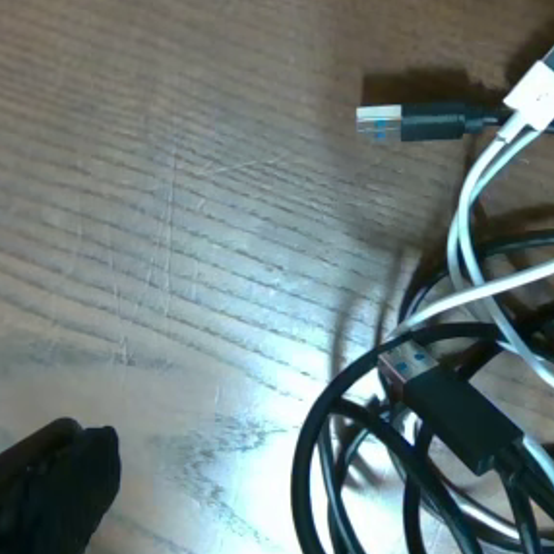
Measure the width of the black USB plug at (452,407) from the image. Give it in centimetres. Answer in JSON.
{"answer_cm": 1.4}
